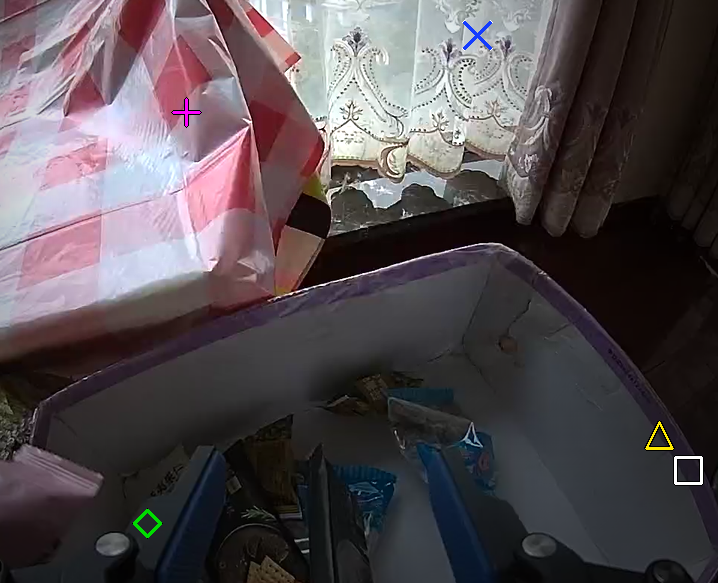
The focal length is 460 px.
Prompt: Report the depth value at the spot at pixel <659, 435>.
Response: 20.9 cm

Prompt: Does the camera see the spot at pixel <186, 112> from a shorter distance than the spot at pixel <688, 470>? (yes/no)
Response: No

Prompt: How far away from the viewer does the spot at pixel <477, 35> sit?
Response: 90.1 cm

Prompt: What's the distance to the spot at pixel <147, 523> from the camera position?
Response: 7.8 cm

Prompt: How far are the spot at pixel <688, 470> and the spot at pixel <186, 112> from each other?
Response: 37.8 cm

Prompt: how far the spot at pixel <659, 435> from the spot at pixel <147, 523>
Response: 25.2 cm

